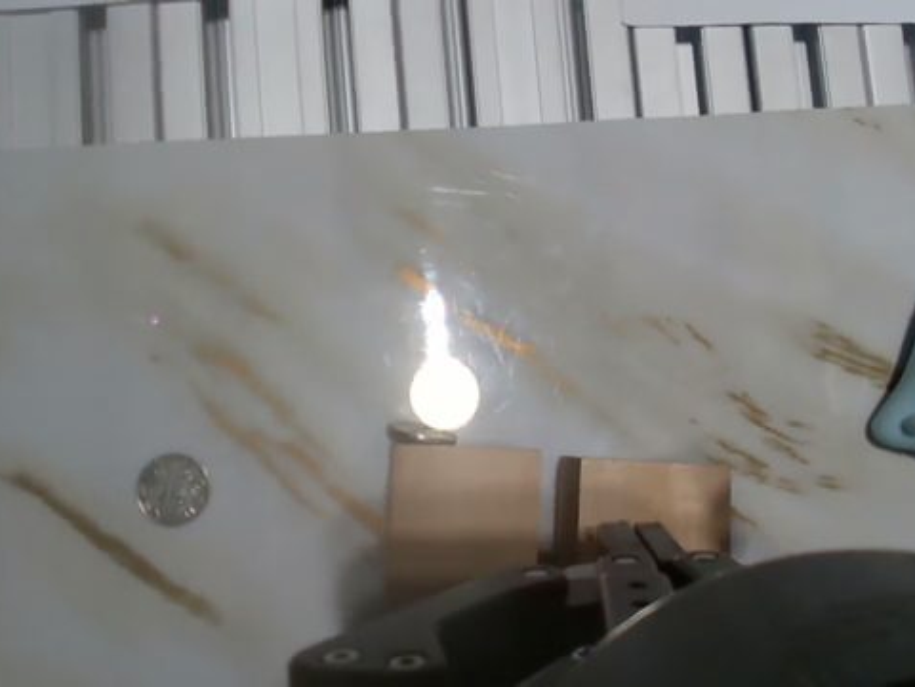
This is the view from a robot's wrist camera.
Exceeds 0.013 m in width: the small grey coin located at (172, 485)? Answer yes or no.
yes

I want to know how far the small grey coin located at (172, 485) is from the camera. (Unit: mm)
Maybe 305 mm.

